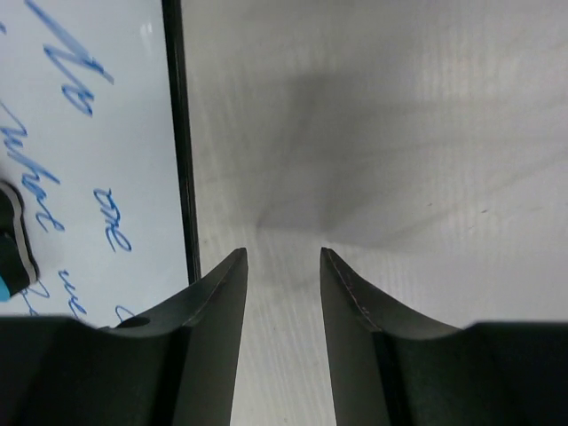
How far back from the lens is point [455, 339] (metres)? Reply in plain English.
Relative to the camera, point [455, 339] sits at a depth of 0.04 metres.
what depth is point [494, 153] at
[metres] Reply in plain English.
The distance between the lens and point [494, 153] is 0.13 metres.
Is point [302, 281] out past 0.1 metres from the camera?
yes
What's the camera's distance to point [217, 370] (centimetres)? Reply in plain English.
From the lens, point [217, 370] is about 9 centimetres away.
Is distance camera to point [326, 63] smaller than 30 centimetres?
yes
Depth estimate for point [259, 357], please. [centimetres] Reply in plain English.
In this image, the depth of point [259, 357] is roughly 20 centimetres.
